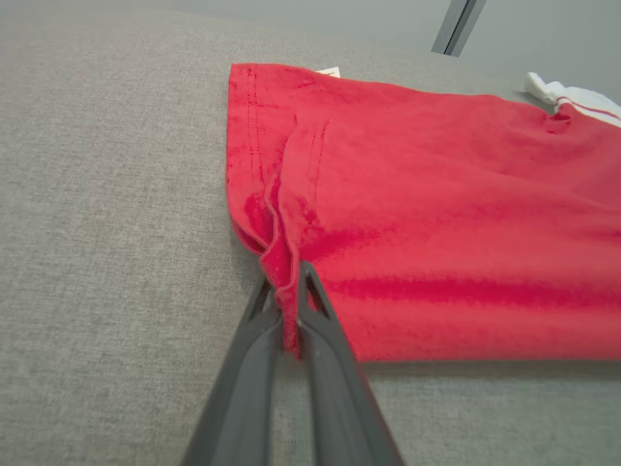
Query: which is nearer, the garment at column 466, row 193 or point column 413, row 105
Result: The garment at column 466, row 193.
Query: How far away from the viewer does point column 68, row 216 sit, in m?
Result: Around 0.132 m.
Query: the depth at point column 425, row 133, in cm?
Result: Around 20.8 cm.
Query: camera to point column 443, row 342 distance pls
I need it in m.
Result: Around 0.123 m.
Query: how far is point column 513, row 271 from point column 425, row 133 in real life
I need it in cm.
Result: Around 10.6 cm.
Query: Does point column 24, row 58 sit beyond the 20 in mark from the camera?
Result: No.
